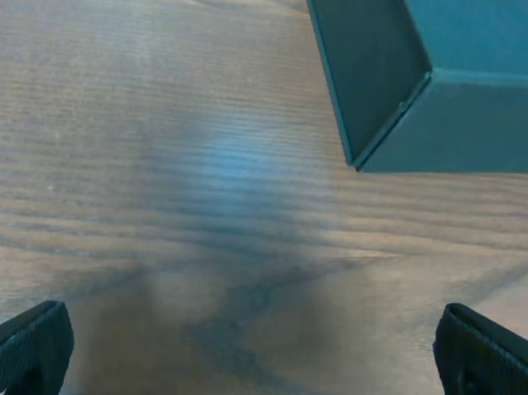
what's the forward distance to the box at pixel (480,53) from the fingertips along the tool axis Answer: ~11.0 centimetres
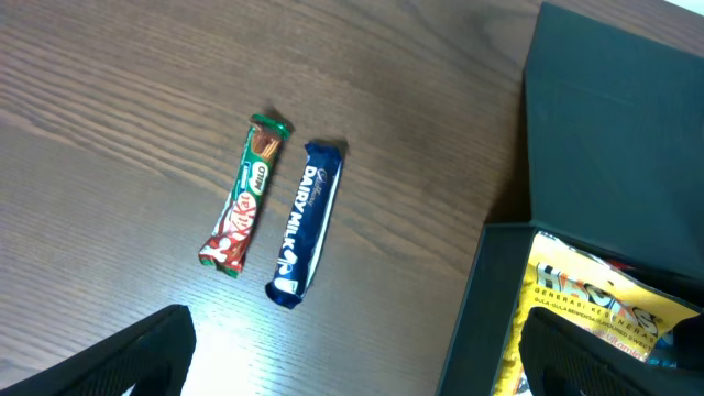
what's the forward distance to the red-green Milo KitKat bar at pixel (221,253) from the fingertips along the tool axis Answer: ~17.8 centimetres
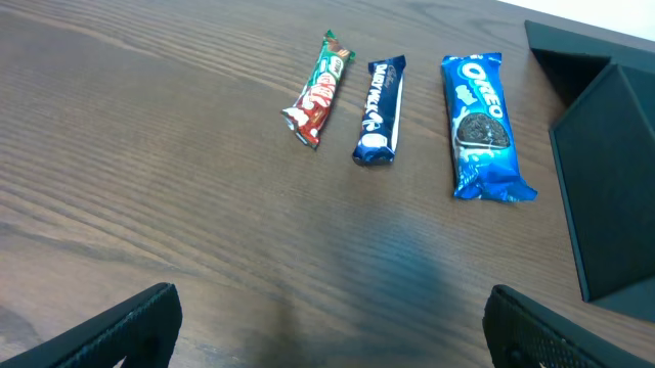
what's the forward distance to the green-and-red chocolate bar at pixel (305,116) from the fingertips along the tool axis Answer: ~19.1 centimetres
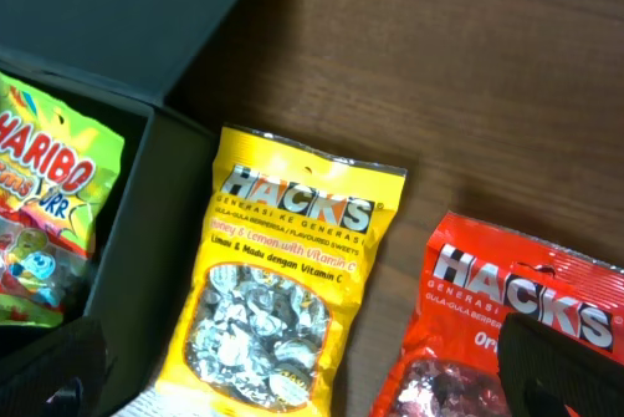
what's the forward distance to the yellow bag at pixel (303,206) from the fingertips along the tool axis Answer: ~13.6 centimetres
